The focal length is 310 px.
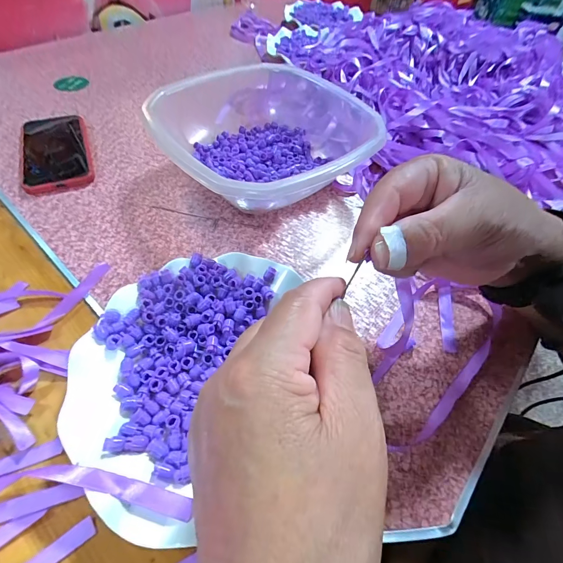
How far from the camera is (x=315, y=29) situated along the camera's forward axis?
64.6 centimetres

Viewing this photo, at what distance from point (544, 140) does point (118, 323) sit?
1.874 ft

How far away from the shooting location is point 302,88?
43.7 cm

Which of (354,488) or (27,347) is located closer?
(354,488)

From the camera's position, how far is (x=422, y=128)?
395 mm

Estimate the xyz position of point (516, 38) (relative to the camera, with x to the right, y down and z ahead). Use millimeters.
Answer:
(381, -395, 504)

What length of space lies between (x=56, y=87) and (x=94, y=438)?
0.533 metres

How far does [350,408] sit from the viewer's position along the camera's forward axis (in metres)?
0.103

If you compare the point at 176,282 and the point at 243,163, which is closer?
the point at 176,282

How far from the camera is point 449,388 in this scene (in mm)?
233

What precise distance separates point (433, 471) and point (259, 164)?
1.051ft

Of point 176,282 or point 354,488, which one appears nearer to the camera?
point 354,488

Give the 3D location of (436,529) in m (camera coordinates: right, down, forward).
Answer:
(0.091, 0.146, 0.183)

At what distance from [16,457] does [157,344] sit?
0.102 metres

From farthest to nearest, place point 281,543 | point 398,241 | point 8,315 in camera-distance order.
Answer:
point 8,315 > point 398,241 > point 281,543

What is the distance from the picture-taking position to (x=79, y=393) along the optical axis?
196 millimetres

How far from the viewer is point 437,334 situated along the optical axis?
26.0cm

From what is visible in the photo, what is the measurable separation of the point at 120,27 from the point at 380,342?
836 millimetres

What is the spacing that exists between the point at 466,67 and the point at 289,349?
1.981ft

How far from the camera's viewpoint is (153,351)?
222 millimetres

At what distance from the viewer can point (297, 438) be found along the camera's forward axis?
0.297 ft

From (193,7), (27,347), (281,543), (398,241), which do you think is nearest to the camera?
(281,543)

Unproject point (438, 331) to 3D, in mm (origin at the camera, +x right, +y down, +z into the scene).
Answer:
(133, 42, 262)
